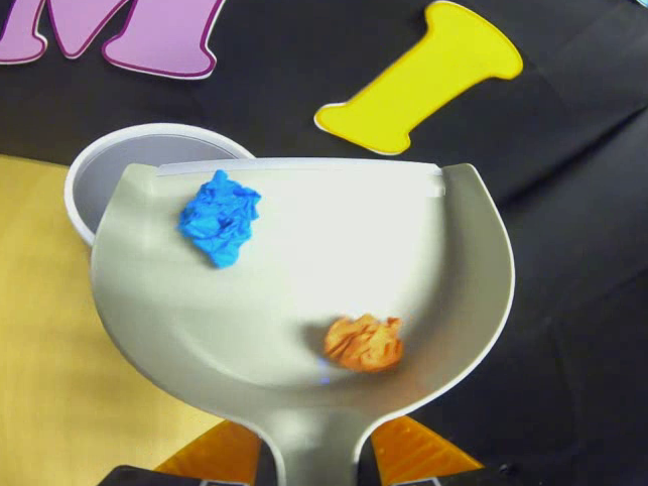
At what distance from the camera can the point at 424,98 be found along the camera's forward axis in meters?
0.370

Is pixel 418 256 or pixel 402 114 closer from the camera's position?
pixel 418 256

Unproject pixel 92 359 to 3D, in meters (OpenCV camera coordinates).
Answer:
(-0.305, 0.169, 0.317)

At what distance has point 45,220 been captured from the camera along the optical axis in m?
0.391

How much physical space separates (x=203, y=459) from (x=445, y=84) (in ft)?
1.488

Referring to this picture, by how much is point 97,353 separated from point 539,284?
0.742 m

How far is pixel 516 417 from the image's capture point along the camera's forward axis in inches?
20.97

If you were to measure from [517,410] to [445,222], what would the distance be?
0.670m

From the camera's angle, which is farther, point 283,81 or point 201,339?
point 283,81

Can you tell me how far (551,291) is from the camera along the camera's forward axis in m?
0.501

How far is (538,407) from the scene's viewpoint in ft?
1.660

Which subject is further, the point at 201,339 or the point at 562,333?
the point at 562,333

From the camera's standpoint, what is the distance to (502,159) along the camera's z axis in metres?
0.462

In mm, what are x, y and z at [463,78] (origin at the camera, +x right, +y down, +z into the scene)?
(176, -238, 331)

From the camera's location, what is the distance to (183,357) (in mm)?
128

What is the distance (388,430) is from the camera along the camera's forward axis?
102mm

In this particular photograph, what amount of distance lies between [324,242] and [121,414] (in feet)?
1.223
